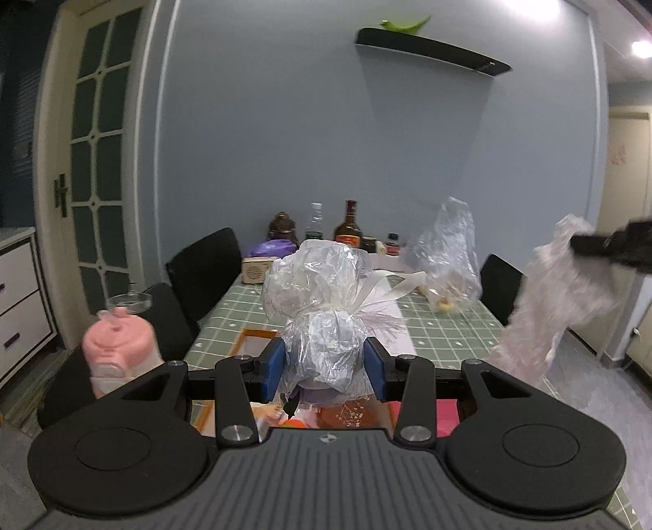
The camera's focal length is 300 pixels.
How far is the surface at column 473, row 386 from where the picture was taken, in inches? 3.1 in or so.
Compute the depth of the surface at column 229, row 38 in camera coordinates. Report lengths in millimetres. The camera is 861 mm from the surface at column 229, row 38.
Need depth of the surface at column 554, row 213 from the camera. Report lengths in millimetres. Roughly 1102 mm from the viewpoint.
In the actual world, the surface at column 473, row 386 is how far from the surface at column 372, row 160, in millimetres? Best guess: 1065 mm.
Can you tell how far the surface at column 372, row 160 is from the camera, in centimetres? 104.3 cm or so.
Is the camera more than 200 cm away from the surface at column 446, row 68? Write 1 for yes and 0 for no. 0
